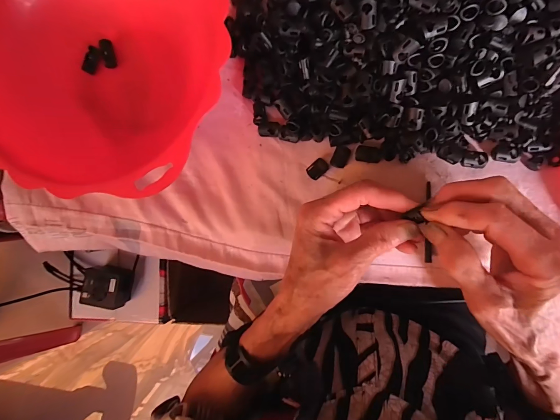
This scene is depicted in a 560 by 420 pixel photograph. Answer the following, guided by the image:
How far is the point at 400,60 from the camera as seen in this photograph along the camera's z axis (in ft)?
0.762

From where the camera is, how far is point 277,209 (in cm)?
29.1

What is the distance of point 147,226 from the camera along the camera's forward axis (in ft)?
1.063

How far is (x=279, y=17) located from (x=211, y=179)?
0.162 meters

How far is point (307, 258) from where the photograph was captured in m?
0.223

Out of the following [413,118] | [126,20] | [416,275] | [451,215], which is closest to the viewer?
[451,215]

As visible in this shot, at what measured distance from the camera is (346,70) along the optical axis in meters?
0.256

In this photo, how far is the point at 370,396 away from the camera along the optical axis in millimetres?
287

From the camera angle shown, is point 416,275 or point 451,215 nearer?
point 451,215

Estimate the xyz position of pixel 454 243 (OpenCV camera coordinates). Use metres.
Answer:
(0.115, 0.022, 0.193)

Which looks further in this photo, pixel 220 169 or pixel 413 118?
pixel 220 169

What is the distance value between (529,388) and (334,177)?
22.8 cm

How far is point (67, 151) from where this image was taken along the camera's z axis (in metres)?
0.309

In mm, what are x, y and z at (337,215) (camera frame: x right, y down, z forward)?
(43, 4, 227)

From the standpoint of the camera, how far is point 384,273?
0.291 metres

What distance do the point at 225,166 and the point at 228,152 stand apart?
0.047 ft

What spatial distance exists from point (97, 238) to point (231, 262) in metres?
0.150

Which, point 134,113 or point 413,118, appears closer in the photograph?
point 413,118

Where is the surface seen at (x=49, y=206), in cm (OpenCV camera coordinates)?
(-24.2, -0.4, 34.0)

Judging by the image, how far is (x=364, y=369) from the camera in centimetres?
32.8

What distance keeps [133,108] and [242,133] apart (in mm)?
123

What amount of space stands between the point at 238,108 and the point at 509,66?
0.777ft

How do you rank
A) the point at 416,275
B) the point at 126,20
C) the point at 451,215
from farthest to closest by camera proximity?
the point at 126,20 > the point at 416,275 > the point at 451,215
